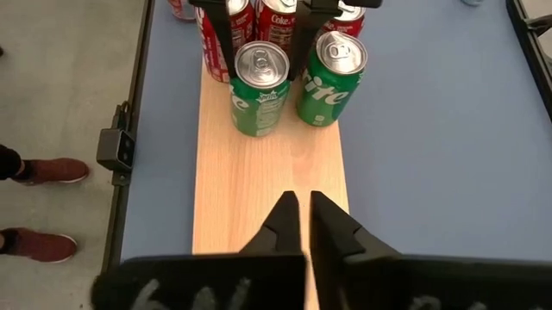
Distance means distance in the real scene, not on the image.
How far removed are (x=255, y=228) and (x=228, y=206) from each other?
4.4 centimetres

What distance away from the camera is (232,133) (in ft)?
1.246

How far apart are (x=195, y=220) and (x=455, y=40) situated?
0.588 meters

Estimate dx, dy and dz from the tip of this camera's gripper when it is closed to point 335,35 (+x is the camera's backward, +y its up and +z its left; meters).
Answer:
(-0.188, 0.148, -0.048)

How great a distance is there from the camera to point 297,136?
1.278 feet

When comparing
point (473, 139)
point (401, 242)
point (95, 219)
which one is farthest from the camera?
point (95, 219)

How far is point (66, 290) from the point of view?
3.409ft

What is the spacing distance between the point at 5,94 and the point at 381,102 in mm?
1571

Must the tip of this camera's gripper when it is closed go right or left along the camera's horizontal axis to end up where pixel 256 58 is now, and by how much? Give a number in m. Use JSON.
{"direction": "left", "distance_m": 0.034}

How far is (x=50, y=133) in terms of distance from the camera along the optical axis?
3.891 ft

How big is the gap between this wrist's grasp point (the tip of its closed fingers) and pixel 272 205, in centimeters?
25.1

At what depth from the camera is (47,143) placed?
46.15 inches

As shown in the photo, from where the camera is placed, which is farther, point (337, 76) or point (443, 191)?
point (443, 191)

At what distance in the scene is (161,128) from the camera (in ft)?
1.364

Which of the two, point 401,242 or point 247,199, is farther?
point 401,242

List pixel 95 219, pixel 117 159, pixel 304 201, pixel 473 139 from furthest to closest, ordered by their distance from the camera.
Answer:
pixel 95 219 → pixel 473 139 → pixel 117 159 → pixel 304 201

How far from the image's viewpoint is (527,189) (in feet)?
1.512

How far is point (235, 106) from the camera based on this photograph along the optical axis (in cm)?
31.1

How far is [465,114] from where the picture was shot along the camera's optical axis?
49.5cm

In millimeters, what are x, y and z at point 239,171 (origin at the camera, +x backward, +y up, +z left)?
(-364, -19, 54)

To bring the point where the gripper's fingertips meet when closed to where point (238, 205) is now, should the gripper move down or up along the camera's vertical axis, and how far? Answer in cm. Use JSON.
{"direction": "down", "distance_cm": 4.2}

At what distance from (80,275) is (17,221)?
330 mm

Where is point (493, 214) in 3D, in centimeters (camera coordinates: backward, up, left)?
(-43.9, -9.2, -33.7)

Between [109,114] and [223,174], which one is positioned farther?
[109,114]

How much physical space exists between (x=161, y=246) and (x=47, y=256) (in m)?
0.981

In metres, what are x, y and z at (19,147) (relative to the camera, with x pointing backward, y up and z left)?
(-1.153, 0.039, 1.087)
